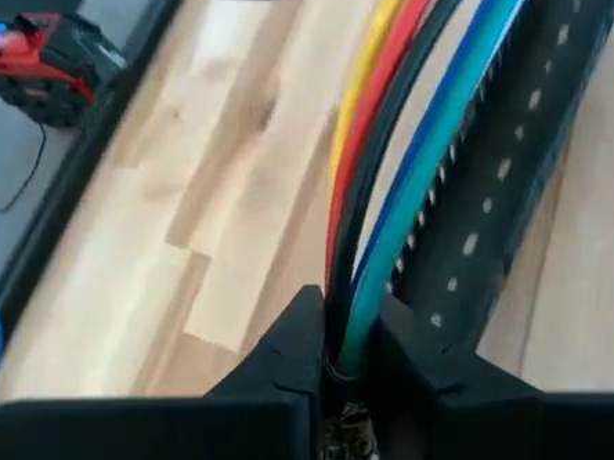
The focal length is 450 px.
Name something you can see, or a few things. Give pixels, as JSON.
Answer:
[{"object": "cables", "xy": [425, 154]}]

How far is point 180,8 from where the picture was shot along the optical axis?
0.43 metres

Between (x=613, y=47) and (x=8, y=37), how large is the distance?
4.733 feet

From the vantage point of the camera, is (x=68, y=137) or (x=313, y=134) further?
(x=68, y=137)

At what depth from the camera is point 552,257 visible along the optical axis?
0.24 metres

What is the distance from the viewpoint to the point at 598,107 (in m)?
0.27

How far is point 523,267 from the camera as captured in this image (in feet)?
0.80

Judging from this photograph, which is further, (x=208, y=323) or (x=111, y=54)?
(x=111, y=54)

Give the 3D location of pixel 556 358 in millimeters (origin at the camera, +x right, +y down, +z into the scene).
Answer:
(125, 65, 223)

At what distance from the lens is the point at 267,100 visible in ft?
1.15

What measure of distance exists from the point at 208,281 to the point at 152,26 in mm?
260

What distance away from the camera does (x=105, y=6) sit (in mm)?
1930

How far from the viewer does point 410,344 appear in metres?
0.07

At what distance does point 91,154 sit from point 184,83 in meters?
0.10

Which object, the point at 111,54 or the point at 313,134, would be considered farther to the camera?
the point at 111,54

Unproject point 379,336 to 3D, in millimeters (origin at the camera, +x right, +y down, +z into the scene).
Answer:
(14, 20, 85)

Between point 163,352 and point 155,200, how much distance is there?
0.12 metres

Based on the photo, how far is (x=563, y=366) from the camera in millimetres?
221
